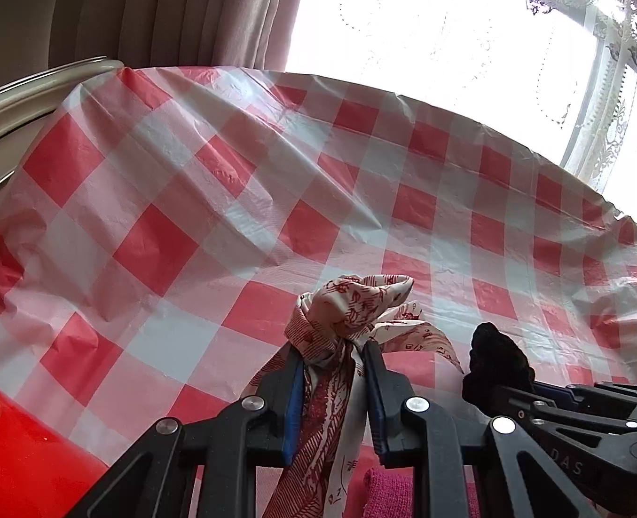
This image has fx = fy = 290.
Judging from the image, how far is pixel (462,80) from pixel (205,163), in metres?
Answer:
around 0.452 metres
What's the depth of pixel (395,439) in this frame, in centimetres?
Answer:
around 6.4 centimetres
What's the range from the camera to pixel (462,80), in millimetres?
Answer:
around 395 millimetres
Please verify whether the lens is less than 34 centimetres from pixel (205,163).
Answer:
yes
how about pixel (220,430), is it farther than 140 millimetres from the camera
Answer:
no
